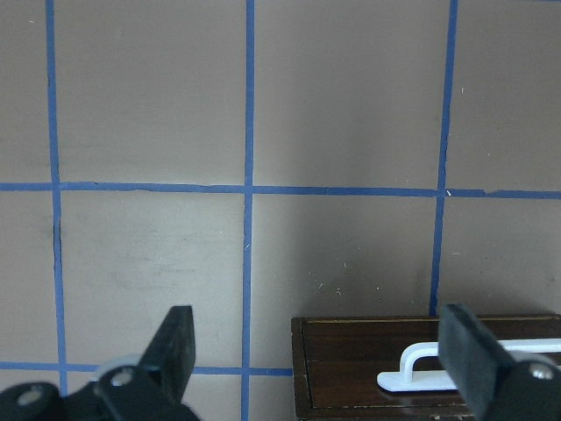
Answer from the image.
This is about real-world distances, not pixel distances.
### Can you measure point <394, 71> to point <482, 102>? No need to be exact.
114 mm

### What's the 3D distance point <46, 346> to point <345, 112>? No need to be exact.
486 mm

### Camera distance of point <46, 346>? No need to be exact.
530 mm

### How far away from the viewer does point <345, 112> sit? No need to be exact.
500 mm

### Distance from camera to point <426, 66>: does it exceed 1000 mm?
no

### Work out how far point <394, 71> is from the camera's viewpoint. No need to be exact.
496 mm

### If you stretched a string from point <426, 66> straight to point <53, 281>, how long would it be? No need to be exact.
537 mm

### At what distance from the camera does point <417, 207> appear? No need to be exact.
513 mm

